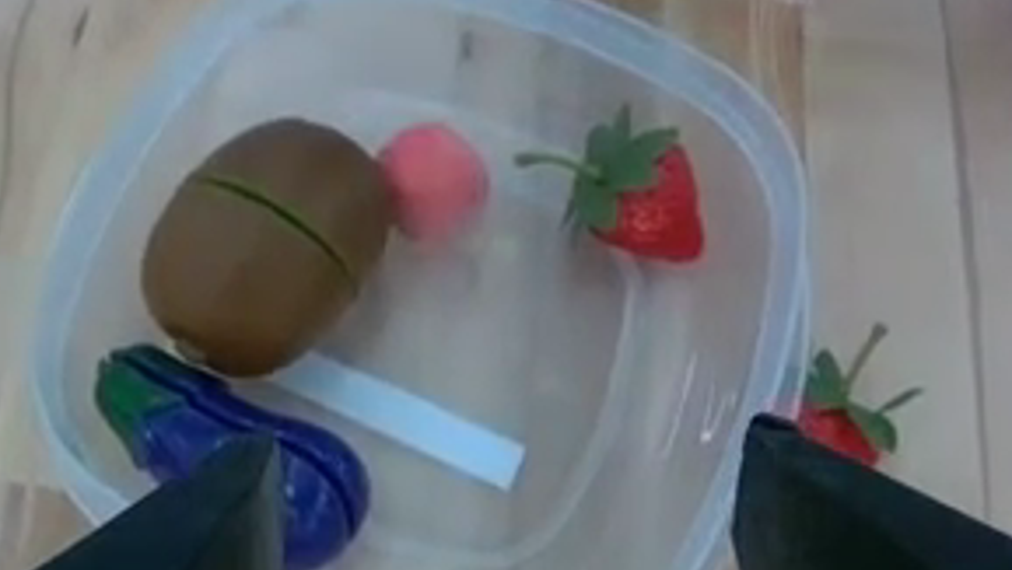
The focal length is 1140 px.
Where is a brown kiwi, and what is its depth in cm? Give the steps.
Position in the image: (271, 232)
Edges: (172, 338), (362, 148)
Span in pixels = √((362 - 172)² + (338 - 148)²) = 269 px
Physical span ≈ 6.5 cm
Depth = focal length · physical span / span in pixels = 1140 · 6.5 / 269 = 27.5 cm
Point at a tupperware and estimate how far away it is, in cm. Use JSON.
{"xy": [600, 358], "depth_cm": 30.1}
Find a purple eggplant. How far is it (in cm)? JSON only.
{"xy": [169, 407], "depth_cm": 26.5}
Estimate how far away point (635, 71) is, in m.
0.291
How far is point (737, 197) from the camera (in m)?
0.288
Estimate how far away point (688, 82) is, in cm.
28.6
